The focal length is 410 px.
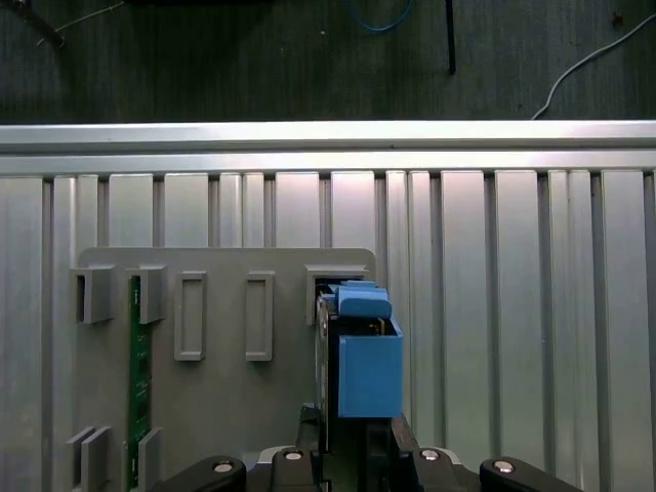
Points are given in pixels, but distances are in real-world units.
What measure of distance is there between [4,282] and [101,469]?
147mm

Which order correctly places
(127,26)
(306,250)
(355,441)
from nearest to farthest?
(355,441) < (306,250) < (127,26)

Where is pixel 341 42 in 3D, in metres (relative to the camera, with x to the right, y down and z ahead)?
(0.038, -0.589, 1.137)

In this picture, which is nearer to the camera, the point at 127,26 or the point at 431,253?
the point at 431,253

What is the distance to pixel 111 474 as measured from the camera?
0.892ft

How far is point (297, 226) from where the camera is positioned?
288mm

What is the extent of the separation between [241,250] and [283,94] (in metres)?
0.956

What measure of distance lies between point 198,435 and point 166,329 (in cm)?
7.6

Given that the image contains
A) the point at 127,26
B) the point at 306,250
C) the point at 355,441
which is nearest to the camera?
the point at 355,441

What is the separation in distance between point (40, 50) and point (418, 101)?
1.069 m

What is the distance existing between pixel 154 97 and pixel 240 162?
1.001 metres

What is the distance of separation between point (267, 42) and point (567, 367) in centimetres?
113.0

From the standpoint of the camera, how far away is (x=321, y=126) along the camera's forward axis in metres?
0.290

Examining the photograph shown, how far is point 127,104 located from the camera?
44.05 inches

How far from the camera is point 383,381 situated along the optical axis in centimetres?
12.0

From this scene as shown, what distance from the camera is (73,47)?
1.124 meters

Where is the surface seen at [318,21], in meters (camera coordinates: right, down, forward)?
(-0.029, -0.651, 1.137)

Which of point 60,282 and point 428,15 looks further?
point 428,15

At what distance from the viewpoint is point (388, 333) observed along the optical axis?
0.126m

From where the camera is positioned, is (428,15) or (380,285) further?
(428,15)

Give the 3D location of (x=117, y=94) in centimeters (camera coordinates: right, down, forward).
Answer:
(-58.9, -43.6, 112.0)

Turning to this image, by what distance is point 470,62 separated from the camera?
3.761 feet

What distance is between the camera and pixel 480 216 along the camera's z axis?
0.293 m
